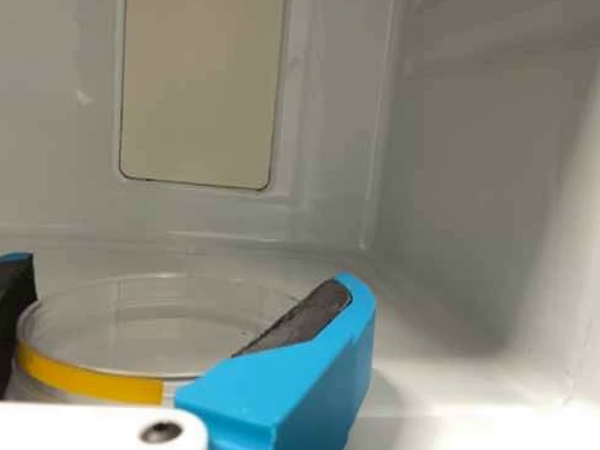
Give me the range from the camera to pixel <527, 443>.
A) 4 cm
B) 7 cm
C) 12 cm
-> C
What distance is pixel <439, 449> from the camera at?
A) 18 cm
B) 12 cm
-> B
What's the camera's distance to pixel <419, 424>?
A) 13 cm
B) 20 cm
-> A
How far from the camera would you say pixel <463, 414> is?
A) 8 cm
B) 13 cm
C) 23 cm
-> B
Judge whether pixel <525, 429> lies more than 20 cm away from the camera.
A) Yes
B) No
-> B
What distance separates pixel <555, 430> from the camera?
A) 26 cm
B) 13 cm
-> B
